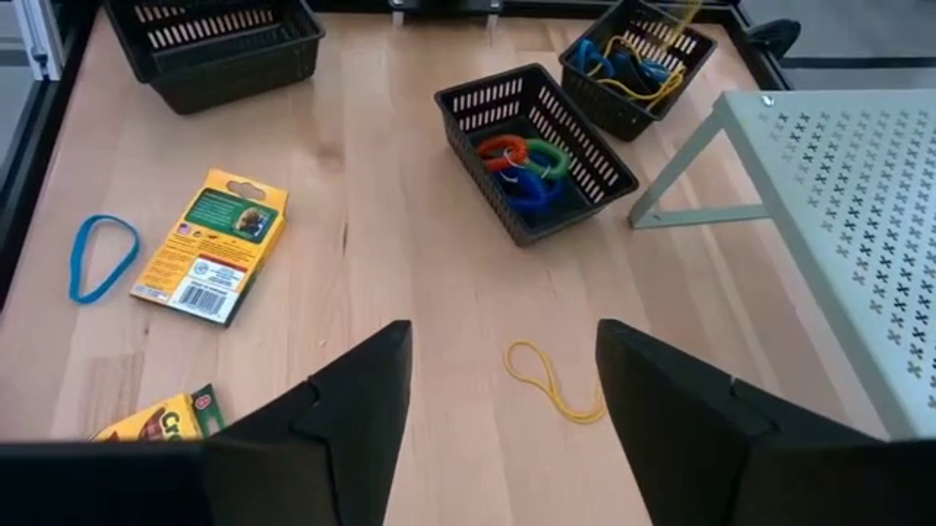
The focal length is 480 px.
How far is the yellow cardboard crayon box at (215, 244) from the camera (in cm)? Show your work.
Physical size ~ 11.2 cm
Endpoints: (178, 310), (251, 182)
Size in pixels = sqrt((251 - 178)**2 + (310 - 182)**2) = 147 px
Distance from the camera = focal length * physical size / size in pixels = 480 * 11.2 / 147 = 36.6 cm
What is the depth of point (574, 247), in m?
0.412
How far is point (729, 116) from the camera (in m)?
0.297
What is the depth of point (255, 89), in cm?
43.4
